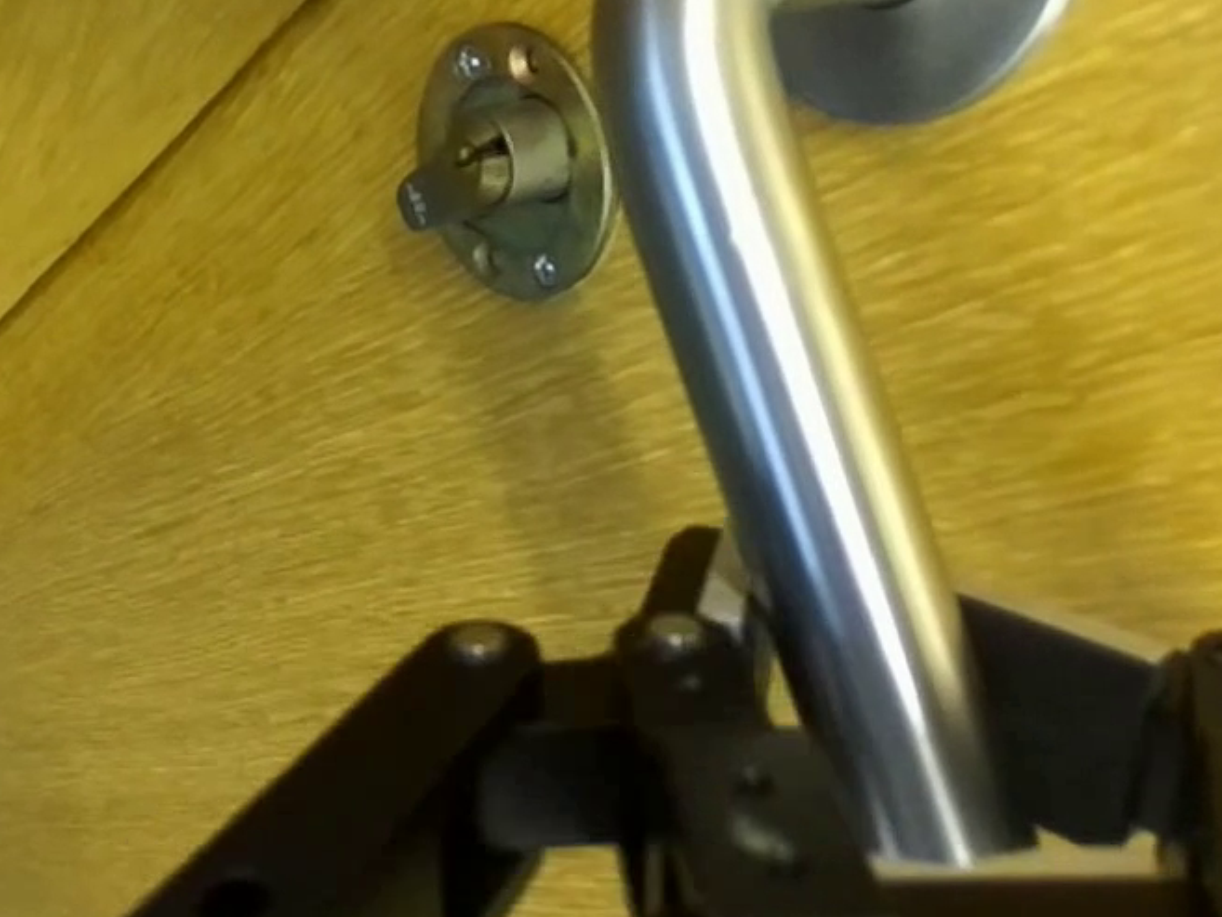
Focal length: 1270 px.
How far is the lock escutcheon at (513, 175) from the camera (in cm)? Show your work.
Physical size ≈ 4.6 cm
Edges: (485, 283), (549, 38)
Size in the image = √((549 - 485)² + (283 - 38)²) = 253 px
Depth = focal length × physical size / size in the image = 1270 × 4.6 / 253 = 23.1 cm
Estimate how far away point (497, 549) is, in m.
0.259
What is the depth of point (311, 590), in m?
0.320
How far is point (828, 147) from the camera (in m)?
0.177
